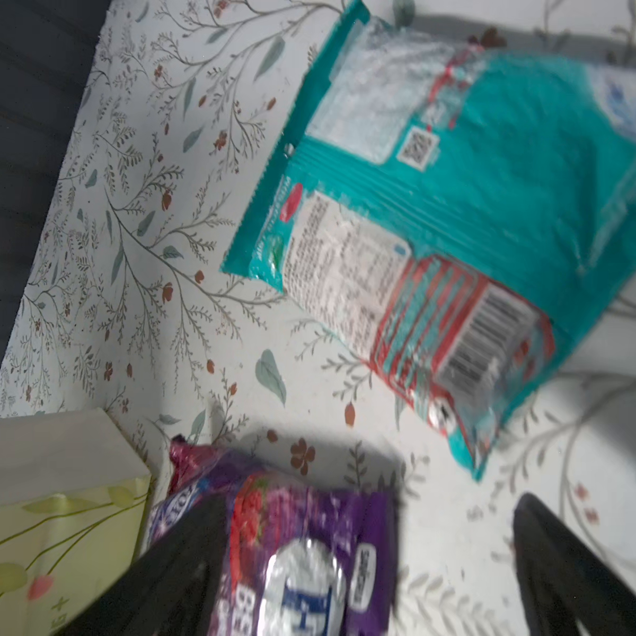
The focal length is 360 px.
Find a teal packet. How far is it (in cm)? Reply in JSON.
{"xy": [474, 186], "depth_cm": 11.8}
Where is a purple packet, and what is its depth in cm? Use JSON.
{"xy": [308, 571], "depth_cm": 13.8}
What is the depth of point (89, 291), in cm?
35.6
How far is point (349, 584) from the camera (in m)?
0.138
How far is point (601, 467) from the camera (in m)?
0.113
